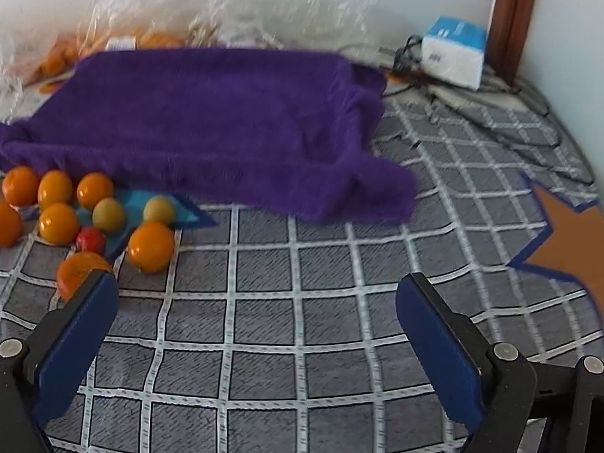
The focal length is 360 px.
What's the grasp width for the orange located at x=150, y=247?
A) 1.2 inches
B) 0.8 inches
A
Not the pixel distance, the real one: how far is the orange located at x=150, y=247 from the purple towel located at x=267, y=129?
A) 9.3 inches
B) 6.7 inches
B
